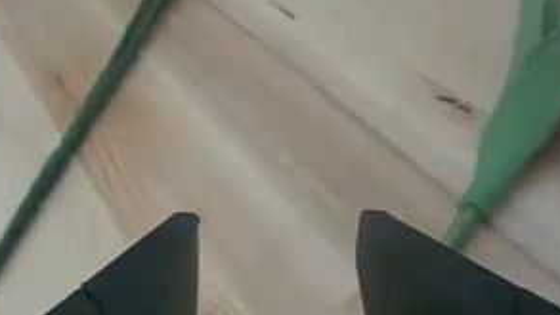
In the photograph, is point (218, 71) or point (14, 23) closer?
point (218, 71)

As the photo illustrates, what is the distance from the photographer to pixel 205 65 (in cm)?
22.1

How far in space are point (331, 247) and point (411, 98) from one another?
2.23 inches

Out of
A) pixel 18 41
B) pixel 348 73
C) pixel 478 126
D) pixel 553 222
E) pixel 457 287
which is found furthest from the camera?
pixel 18 41

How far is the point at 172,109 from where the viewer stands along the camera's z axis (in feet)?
0.688

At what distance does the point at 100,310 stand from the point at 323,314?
9.5 centimetres

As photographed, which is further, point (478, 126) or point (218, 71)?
point (218, 71)

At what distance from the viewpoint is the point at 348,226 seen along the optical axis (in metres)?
0.170

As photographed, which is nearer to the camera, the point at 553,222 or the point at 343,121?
the point at 553,222

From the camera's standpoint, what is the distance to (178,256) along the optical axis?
8.6 cm

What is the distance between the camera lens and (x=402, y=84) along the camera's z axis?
198 mm

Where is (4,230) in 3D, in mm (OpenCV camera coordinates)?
(-87, 23, 190)

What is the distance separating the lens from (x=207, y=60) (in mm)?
223

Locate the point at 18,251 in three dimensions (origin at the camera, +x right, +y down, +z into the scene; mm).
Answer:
(-80, 29, 183)

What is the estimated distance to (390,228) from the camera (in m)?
0.100

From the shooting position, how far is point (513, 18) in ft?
0.682

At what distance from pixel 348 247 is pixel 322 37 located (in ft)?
0.278

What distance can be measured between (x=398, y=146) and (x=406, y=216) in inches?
0.95

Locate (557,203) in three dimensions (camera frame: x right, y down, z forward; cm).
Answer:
(6.9, 1.1, 16.4)

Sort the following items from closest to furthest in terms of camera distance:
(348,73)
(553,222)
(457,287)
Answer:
(457,287) < (553,222) < (348,73)

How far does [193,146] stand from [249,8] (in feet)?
0.225

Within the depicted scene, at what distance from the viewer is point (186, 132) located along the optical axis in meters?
0.202

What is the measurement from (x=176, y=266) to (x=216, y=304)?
8.3cm
